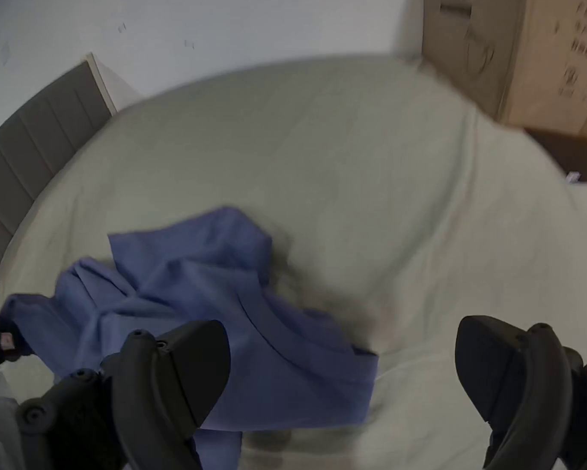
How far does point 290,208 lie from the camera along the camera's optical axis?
27.5 centimetres

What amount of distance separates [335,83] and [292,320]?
55.4cm

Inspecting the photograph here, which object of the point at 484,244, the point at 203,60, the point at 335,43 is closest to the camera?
the point at 484,244

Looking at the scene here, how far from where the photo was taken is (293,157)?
337 millimetres

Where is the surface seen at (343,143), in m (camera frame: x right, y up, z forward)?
(0.071, 0.135, 0.337)

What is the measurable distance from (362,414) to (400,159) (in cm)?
29.2

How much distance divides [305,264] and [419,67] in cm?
71.1

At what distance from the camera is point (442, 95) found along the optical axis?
15.84 inches

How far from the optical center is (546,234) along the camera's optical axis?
0.556 feet

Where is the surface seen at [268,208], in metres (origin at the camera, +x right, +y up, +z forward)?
(-0.030, 0.030, 0.284)

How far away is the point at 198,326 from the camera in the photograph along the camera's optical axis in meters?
0.080

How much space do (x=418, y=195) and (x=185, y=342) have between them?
0.858ft

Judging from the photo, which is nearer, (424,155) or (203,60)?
(424,155)

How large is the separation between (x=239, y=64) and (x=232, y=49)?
0.072m

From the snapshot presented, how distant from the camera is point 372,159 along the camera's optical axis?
0.301 m

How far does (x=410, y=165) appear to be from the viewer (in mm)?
280

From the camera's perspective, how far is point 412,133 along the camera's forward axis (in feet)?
1.058

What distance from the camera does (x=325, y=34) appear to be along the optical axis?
68.8cm

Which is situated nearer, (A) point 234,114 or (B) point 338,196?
(B) point 338,196

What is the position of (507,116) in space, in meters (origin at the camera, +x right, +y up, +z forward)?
(0.386, 0.215, 0.289)

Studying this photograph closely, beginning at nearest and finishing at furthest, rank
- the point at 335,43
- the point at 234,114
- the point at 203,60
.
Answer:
the point at 234,114
the point at 335,43
the point at 203,60

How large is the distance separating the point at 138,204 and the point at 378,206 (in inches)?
14.41

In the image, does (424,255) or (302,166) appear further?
(302,166)
